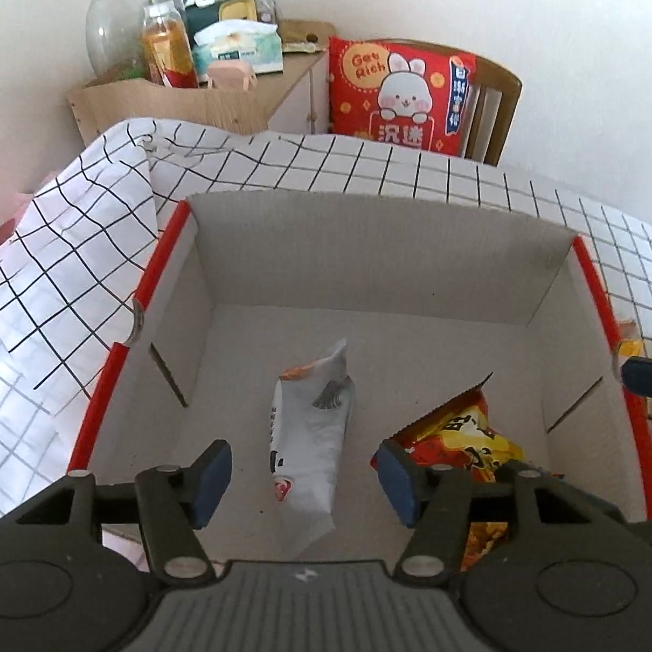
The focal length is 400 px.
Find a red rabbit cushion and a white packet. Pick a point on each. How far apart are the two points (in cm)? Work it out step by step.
Red rabbit cushion: at (397, 94), depth ~ 76.7 cm
White packet: at (313, 397), depth ~ 23.4 cm
Offset across the image ~ 64.6 cm
Depth offset = 76.7 - 23.4 = 53.3 cm
Distance = sqrt(offset across the image**2 + depth offset**2) = sqrt(64.6**2 + 53.3**2) = 83.7 cm
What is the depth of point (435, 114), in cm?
79.1
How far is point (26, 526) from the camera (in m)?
0.060
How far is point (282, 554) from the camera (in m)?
0.218
